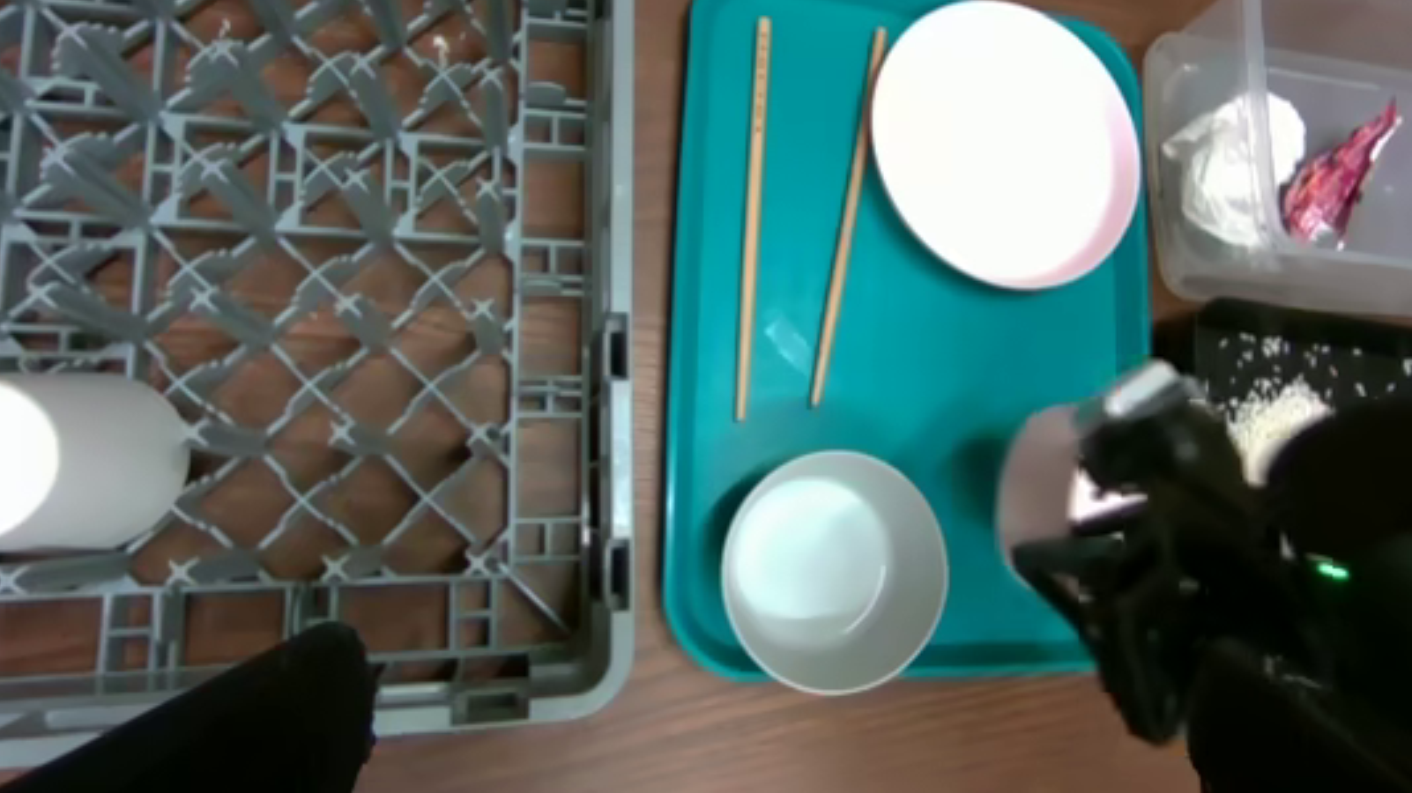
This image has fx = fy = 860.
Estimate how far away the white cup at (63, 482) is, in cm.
32.1
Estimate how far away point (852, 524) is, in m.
0.478
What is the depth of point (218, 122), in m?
0.409
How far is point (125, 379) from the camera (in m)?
0.358
